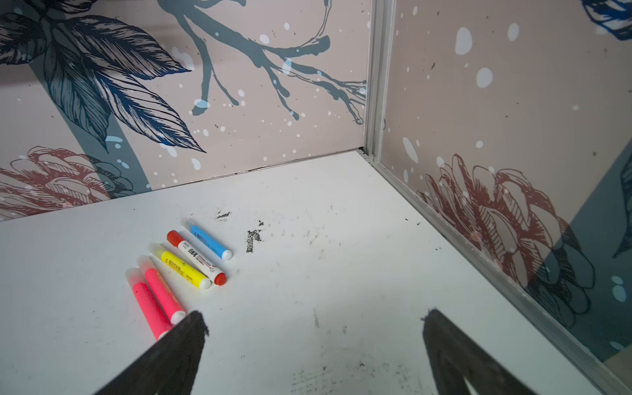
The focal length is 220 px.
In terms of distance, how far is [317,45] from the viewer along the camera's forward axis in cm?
48.2

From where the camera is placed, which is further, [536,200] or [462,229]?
[462,229]

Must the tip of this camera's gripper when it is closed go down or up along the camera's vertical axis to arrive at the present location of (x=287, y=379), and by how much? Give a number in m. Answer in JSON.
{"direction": "down", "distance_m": 0.116}

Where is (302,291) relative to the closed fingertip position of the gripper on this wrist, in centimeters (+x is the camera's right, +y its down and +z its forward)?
(-1.5, 6.6, 18.8)

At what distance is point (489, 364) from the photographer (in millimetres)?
65

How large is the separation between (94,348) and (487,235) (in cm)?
53.4

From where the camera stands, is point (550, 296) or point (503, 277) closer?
point (550, 296)

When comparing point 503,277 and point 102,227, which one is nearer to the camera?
point 503,277

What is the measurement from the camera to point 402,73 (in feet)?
1.498

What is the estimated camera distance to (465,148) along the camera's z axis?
34.7cm

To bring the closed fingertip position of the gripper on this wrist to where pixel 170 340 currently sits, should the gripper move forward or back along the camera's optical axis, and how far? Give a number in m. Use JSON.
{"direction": "back", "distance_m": 0.020}

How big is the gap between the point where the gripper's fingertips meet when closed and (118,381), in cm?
6.2

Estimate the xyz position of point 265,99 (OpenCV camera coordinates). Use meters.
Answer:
(-0.114, -0.205, 0.511)

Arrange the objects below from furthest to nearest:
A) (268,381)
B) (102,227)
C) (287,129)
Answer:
(287,129), (102,227), (268,381)

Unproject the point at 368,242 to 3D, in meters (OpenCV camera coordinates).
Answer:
(0.082, 0.069, 0.338)

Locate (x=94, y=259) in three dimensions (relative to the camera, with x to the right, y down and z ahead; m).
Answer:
(-0.346, 0.095, 0.347)

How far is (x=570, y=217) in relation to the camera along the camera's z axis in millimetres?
240

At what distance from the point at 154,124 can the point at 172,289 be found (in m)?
0.352

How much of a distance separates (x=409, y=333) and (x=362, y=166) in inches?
13.68

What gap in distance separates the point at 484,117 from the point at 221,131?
50.4 centimetres

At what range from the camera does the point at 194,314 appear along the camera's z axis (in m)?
0.088

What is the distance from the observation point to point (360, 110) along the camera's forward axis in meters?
0.580

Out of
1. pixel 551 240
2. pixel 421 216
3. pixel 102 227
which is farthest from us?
pixel 102 227

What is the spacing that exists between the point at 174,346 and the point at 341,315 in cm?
21.5

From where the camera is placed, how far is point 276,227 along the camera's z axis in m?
0.378

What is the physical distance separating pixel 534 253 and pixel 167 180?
2.274ft

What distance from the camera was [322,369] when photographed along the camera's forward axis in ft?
0.711
